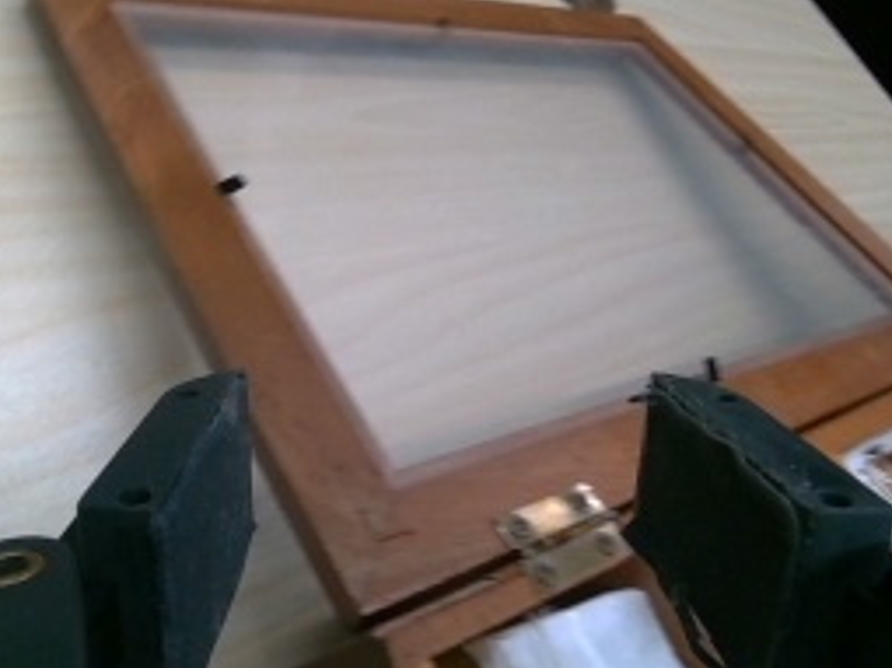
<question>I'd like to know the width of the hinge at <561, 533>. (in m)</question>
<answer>Roughly 0.016 metres.</answer>
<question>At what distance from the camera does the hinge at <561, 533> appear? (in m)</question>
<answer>Roughly 0.138 metres.</answer>
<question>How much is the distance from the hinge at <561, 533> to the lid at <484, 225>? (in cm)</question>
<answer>Roughly 13.6 centimetres.</answer>
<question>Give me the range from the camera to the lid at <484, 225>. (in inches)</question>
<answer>Roughly 9.7 inches.</answer>
